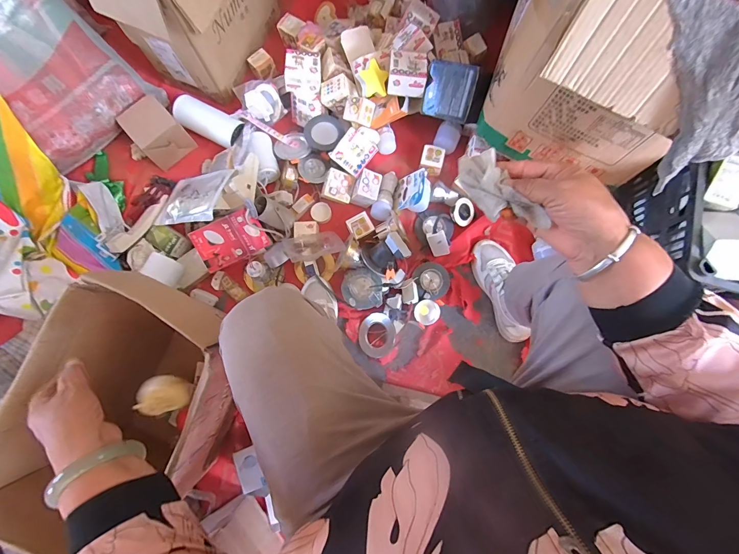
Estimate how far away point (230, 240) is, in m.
0.79
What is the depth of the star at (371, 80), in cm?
79.7
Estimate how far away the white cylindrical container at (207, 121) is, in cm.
88.2
